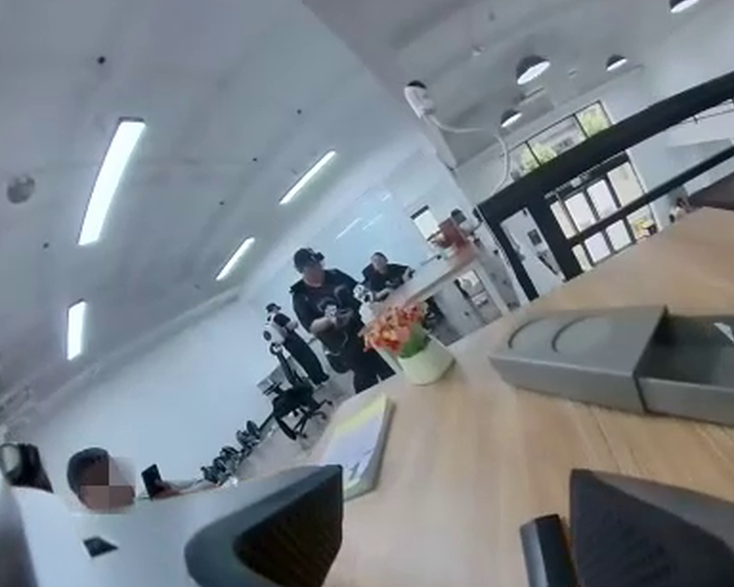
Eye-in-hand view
**Quick one: depth of pixel [392, 77]? Tell me briefly.**
Approximately 6.5 feet.

**pixel [280, 434] further from lens than pixel [553, 515]
Answer yes or no.**
Yes.

**Is pixel [230, 115] more distant from the camera than 20 feet? Answer yes or no.**
No.

